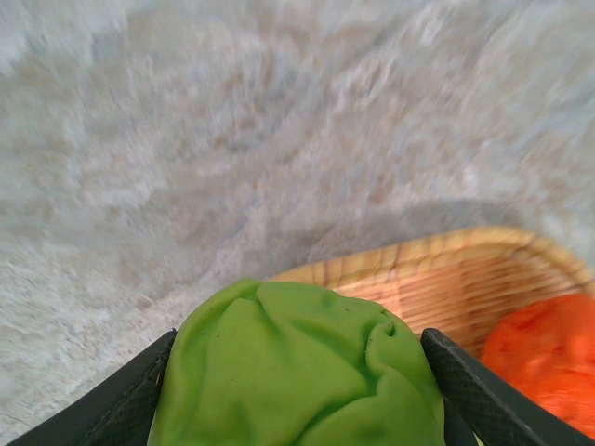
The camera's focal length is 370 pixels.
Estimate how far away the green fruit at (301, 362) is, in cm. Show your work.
Real size: about 5.3 cm
Edge pixels: (168, 362), (427, 362)
Size in pixels = 427 - 168 = 259 px
Depth = focal length * real size / size in pixels = 370 * 5.3 / 259 = 7.6 cm
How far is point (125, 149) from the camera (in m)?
0.191
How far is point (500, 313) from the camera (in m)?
0.177
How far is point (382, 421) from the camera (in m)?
0.073
